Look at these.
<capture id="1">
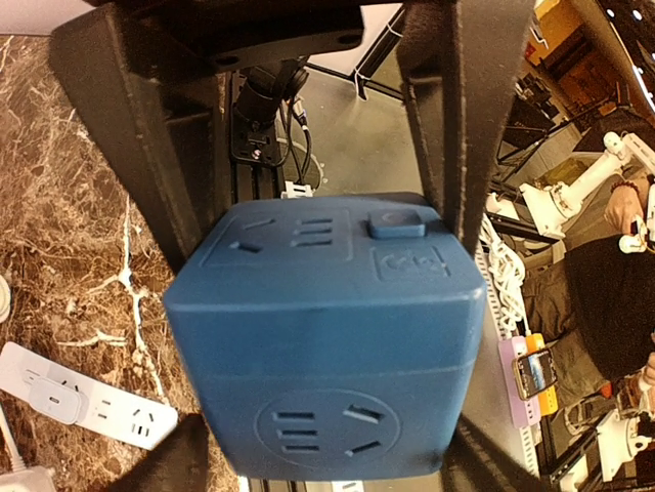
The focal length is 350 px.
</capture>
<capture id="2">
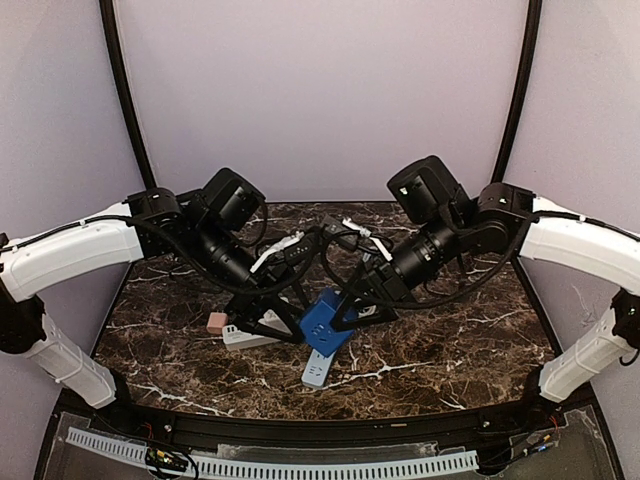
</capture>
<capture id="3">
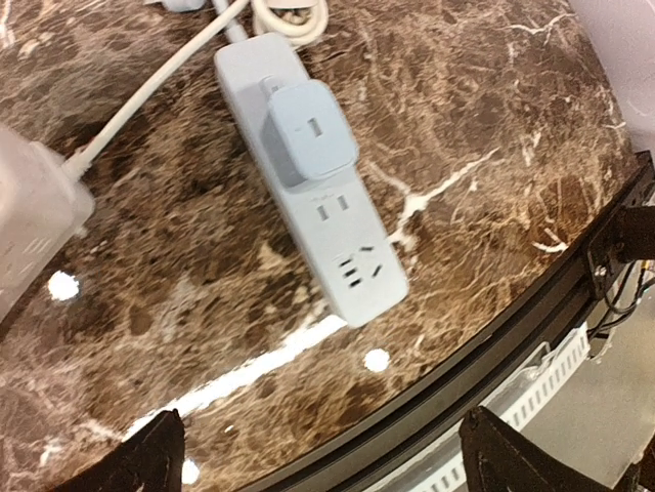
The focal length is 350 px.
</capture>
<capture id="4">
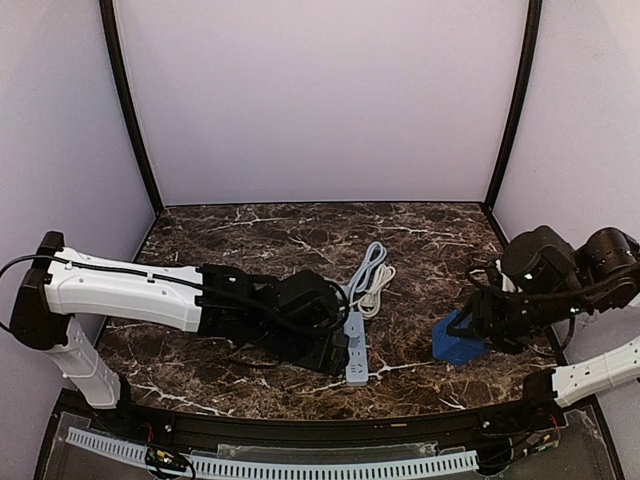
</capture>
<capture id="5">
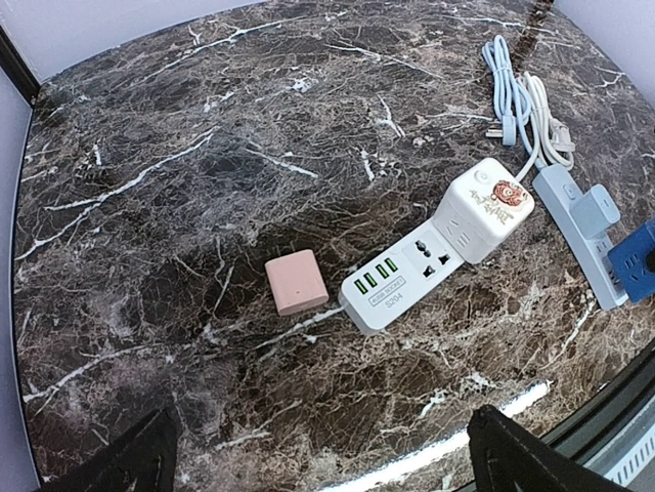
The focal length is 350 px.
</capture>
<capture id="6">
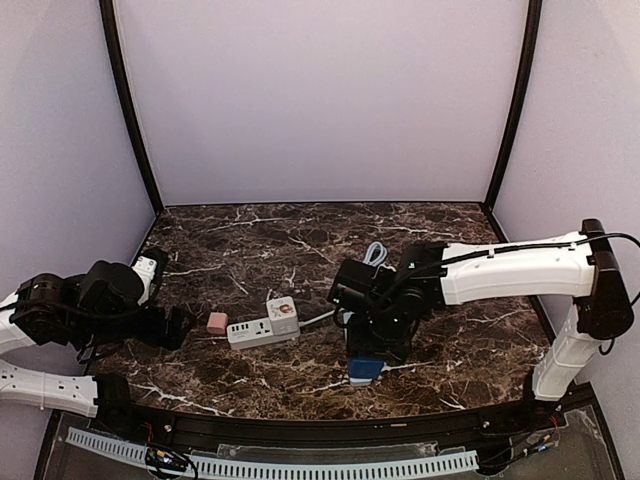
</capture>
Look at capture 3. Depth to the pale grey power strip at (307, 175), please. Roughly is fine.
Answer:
It's roughly 14 centimeters from the lens.
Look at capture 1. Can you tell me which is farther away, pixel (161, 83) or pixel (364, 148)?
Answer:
Pixel (364, 148) lies farther out.
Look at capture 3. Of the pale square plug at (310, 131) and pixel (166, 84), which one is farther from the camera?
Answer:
I'd go with pixel (166, 84).
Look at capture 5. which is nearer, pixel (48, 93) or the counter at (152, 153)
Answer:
The counter at (152, 153).
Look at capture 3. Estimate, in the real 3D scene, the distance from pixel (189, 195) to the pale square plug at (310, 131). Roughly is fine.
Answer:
It comes to 9 centimeters.
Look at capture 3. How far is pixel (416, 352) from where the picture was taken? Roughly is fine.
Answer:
23 centimeters or so.
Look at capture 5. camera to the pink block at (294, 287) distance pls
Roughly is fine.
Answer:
Somewhere near 28 centimeters.
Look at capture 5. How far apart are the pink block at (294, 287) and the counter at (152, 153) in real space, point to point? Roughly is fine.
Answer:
Around 23 centimeters, point to point.
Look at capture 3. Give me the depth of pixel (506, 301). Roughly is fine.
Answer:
Around 26 centimeters.
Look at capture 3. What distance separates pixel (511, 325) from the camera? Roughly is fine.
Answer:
Looks like 26 centimeters.
